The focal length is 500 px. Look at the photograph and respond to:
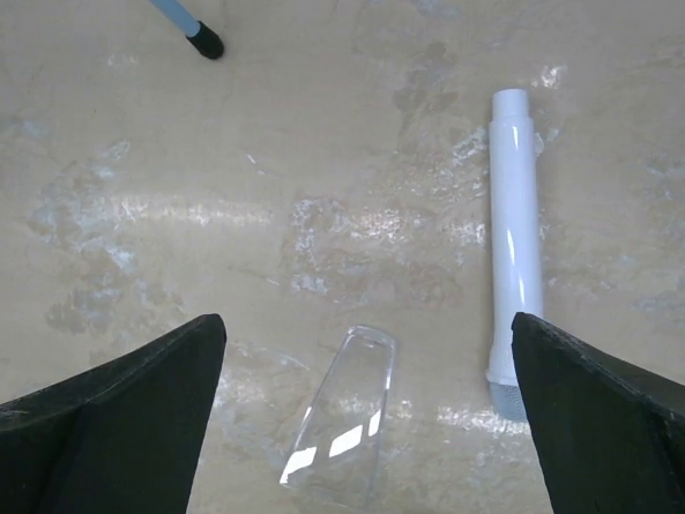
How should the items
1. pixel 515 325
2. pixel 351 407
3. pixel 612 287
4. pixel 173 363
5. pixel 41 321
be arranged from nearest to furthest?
pixel 173 363, pixel 515 325, pixel 612 287, pixel 351 407, pixel 41 321

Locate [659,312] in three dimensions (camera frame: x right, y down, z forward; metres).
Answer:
(0.237, 0.041, 0.359)

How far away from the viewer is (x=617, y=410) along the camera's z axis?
0.272ft

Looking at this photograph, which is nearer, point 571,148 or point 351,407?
point 571,148

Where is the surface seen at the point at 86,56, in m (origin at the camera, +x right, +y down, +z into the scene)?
(-0.211, -0.166, 0.425)

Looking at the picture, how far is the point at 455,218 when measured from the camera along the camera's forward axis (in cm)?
38.1

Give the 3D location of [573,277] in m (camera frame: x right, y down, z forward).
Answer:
(0.175, 0.016, 0.369)

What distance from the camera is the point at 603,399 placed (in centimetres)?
8.8

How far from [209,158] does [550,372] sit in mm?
352

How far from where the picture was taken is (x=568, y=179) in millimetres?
366

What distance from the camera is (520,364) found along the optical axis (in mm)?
138

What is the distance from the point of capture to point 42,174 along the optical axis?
437 mm

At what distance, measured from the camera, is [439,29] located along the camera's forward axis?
1.236ft

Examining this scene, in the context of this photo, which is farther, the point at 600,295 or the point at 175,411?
the point at 600,295

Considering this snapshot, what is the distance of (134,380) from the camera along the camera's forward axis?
0.095 m

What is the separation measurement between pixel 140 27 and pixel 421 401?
1.237 ft

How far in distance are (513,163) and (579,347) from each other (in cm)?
26.3

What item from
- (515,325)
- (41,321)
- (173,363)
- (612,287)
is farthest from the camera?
(41,321)

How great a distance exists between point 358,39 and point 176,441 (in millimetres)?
348

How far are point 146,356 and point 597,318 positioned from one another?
13.79 inches

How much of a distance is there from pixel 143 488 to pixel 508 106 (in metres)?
0.334

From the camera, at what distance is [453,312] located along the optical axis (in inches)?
15.16
